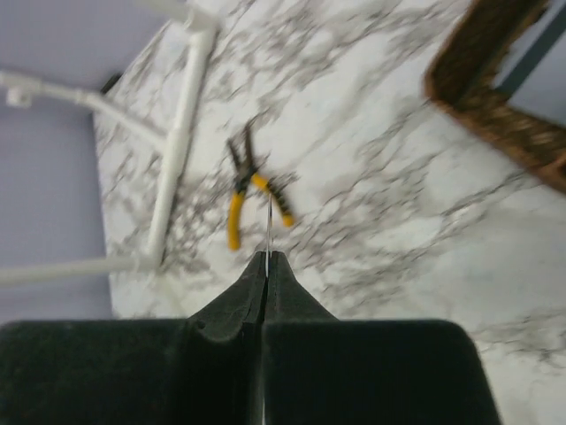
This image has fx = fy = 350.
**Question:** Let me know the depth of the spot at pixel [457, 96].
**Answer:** about 0.274 m

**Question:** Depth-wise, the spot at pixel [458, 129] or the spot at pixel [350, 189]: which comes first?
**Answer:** the spot at pixel [458, 129]

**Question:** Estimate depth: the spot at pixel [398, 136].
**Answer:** about 0.322 m

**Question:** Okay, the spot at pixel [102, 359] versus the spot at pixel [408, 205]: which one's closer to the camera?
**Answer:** the spot at pixel [102, 359]

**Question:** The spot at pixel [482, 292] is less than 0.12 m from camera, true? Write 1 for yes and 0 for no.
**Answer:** 0

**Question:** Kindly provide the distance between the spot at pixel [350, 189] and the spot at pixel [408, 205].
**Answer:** about 0.062 m

